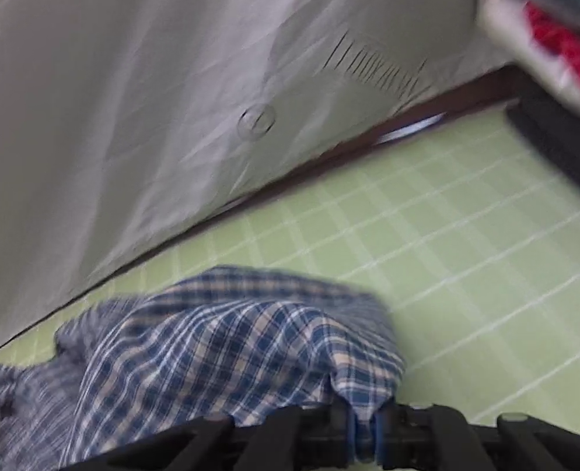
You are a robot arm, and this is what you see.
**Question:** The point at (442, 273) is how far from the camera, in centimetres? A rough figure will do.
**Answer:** 27

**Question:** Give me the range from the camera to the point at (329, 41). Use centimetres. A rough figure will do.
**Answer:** 33

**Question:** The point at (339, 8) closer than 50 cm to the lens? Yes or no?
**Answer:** yes

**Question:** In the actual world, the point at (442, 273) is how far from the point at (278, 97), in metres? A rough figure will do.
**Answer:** 0.19

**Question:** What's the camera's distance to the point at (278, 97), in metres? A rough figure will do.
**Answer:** 0.35

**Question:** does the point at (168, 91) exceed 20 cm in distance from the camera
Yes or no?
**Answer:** yes

